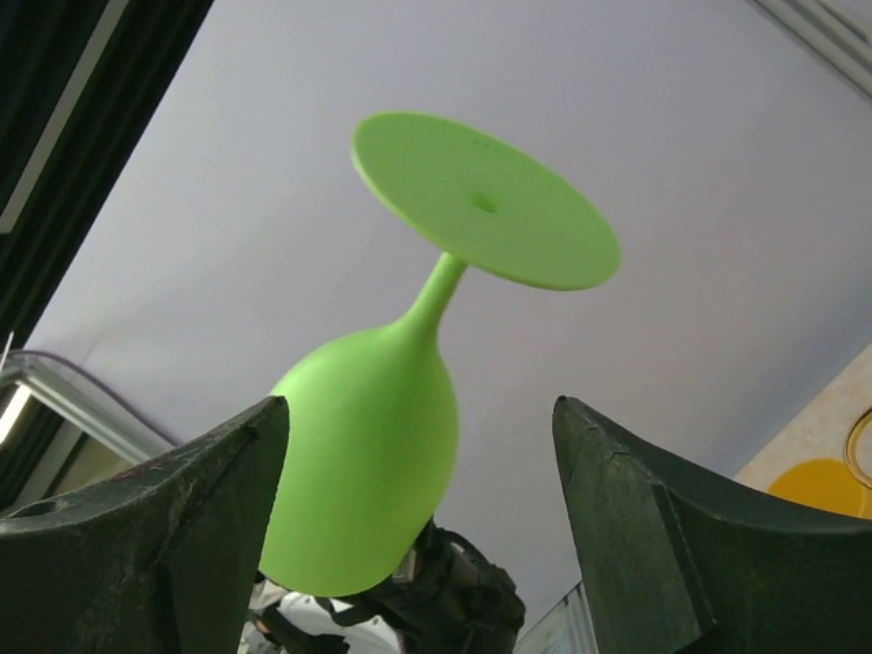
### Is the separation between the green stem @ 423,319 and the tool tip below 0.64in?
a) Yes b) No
b) No

